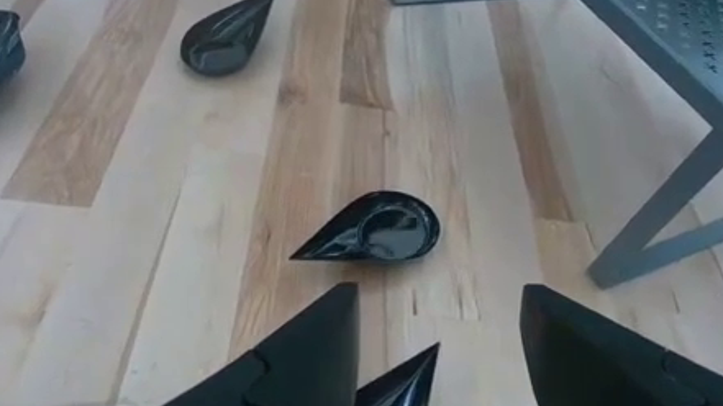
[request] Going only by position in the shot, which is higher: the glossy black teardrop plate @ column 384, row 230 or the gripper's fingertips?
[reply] The glossy black teardrop plate @ column 384, row 230
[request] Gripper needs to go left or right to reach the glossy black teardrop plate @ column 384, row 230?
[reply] Left
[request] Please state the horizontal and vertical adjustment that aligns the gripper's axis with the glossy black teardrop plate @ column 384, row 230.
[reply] 14 mm to the left; 57 mm down
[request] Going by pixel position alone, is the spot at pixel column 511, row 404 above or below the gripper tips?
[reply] Below
